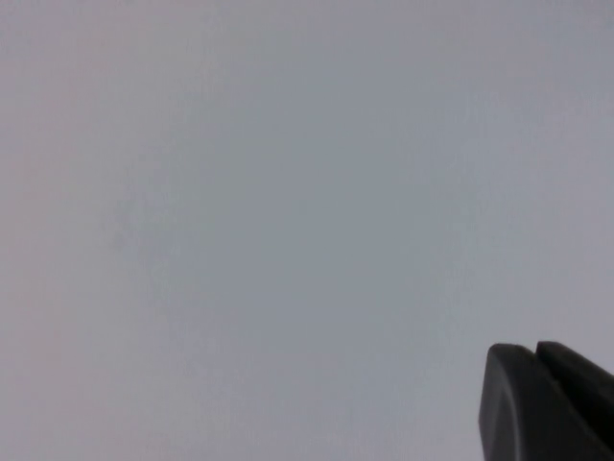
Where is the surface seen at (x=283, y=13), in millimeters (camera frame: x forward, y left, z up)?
(457, 16, 176)

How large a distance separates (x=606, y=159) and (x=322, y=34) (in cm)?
24.0

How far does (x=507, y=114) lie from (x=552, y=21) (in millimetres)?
77

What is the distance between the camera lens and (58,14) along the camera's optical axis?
0.468 m

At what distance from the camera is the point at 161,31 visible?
1.524 feet

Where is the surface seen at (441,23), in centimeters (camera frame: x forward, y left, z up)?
(45.2, -10.7, 16.6)

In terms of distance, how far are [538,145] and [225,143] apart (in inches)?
9.69

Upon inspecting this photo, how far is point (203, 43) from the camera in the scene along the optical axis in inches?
18.26

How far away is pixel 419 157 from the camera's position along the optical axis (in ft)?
1.506

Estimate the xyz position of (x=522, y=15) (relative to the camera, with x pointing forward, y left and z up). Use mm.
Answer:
(448, -167, 170)

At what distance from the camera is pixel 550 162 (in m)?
0.453

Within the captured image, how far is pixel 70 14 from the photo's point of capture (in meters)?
0.466

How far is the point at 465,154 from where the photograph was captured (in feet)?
1.496

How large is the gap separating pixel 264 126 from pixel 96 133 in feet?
0.451

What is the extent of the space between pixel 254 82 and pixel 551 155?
9.40 inches

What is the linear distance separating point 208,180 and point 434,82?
0.642 ft

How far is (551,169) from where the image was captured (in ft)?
1.486

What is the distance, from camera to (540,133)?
1.482 ft
